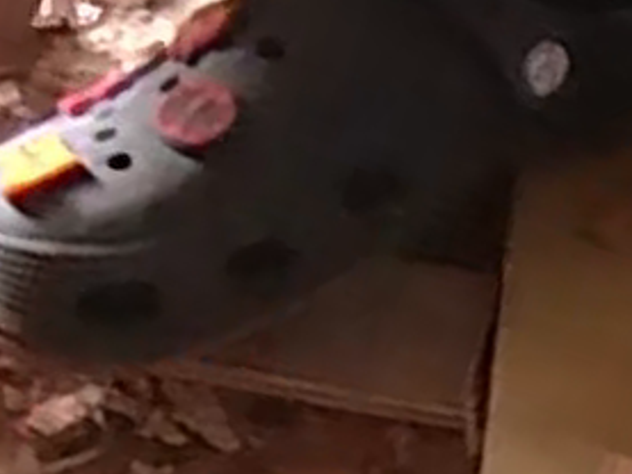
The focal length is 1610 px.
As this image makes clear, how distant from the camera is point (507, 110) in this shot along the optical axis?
442 mm

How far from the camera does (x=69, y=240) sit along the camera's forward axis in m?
0.396

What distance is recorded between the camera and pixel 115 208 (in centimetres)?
40.0

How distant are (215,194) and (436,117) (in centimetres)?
6.5

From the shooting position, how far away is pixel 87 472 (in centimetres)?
43.8

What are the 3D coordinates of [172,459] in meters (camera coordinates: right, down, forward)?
(-0.038, 0.060, 0.439)

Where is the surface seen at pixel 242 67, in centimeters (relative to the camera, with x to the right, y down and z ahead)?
(-1.8, -4.3, 41.9)

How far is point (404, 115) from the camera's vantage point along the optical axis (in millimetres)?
428

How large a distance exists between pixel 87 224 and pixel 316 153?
6.1 cm

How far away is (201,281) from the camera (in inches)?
16.01

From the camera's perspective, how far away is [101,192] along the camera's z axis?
15.75 inches

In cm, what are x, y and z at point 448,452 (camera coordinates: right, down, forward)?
(3.5, 5.8, 43.0)

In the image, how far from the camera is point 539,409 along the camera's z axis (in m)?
0.417

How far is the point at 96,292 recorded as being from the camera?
0.399 m

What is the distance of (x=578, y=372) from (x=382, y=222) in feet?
0.218

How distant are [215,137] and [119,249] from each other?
3.7 centimetres

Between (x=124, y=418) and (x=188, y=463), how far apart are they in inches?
1.00
